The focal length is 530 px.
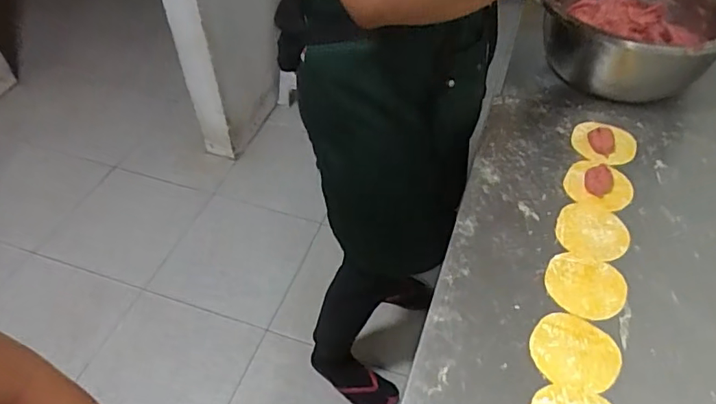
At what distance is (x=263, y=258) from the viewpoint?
1.503 metres

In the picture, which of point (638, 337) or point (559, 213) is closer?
point (638, 337)

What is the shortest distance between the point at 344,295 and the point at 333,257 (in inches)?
14.38

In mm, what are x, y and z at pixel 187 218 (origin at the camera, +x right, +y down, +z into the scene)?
(-516, 49, 1604)

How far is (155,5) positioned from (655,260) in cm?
152.7

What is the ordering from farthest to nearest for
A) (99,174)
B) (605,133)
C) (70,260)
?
(99,174) → (70,260) → (605,133)

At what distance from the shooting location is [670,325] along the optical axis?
21.30 inches

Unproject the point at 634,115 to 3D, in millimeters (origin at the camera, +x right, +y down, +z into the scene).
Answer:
(384, -119, 736)

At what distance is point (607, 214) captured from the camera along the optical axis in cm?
63.1

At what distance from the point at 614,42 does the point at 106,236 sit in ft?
4.720

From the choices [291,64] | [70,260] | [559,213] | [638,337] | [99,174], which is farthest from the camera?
[99,174]

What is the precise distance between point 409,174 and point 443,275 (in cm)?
31.1

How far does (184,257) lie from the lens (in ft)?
4.978

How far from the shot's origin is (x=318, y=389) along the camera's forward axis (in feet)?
4.125

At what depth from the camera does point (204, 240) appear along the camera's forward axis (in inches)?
61.11

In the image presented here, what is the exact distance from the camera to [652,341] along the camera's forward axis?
0.529m

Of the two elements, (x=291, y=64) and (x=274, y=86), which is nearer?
(x=291, y=64)

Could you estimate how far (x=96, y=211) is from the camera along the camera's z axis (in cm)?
163.0

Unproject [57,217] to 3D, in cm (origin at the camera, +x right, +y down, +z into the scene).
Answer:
(-92.0, 4.7, 162.5)

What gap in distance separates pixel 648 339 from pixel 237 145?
155.5cm

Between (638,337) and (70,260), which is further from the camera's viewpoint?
(70,260)

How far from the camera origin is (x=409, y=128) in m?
0.783

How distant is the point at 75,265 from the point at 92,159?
1.229 ft
